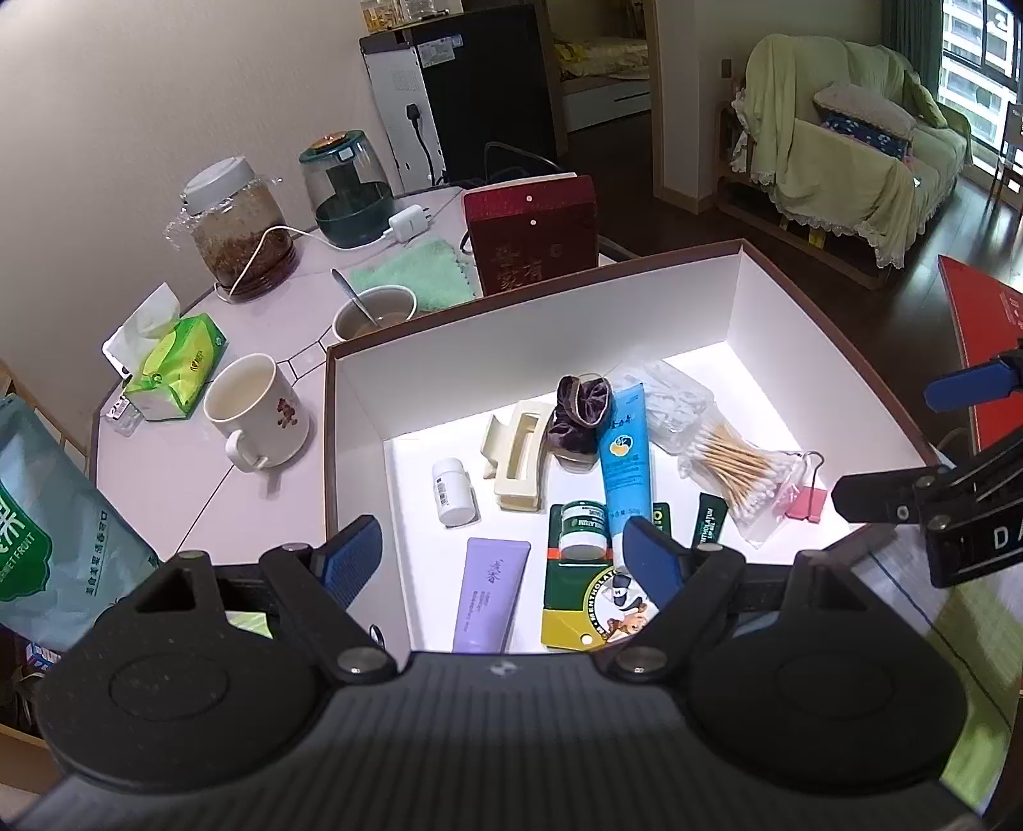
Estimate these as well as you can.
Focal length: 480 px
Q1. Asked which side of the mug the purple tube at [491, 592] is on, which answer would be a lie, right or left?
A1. left

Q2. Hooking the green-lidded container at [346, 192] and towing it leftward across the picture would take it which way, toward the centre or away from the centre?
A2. away from the centre

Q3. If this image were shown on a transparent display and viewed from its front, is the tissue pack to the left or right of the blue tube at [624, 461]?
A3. left

